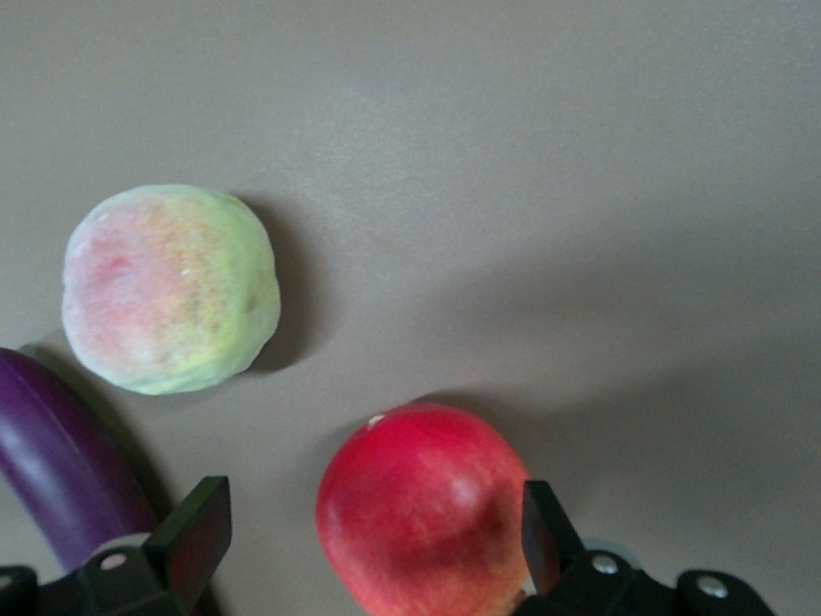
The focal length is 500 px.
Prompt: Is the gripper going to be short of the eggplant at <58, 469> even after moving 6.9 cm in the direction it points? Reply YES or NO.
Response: NO.

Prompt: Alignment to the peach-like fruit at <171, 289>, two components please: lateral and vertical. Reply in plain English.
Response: Move 6.7 cm to the left and 6.7 cm up.

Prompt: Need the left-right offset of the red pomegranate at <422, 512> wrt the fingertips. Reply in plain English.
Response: It comes to 1.3 cm to the right.

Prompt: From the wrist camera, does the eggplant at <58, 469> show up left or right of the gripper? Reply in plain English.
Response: For the eggplant at <58, 469>, it's left.

